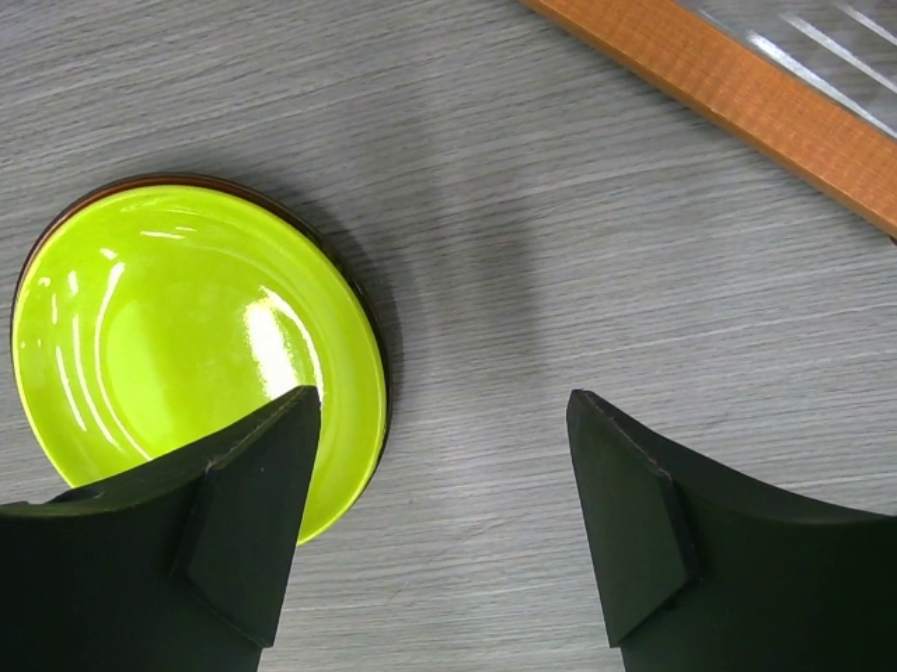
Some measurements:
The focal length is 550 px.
With the camera unmoved, the horizontal direction the lime green plate at (175,304) must move in to be centred is right.
If the robot picked up the wooden slat, it would carry it to the lime green plate at (175,304) by moving it to the left in the frame.
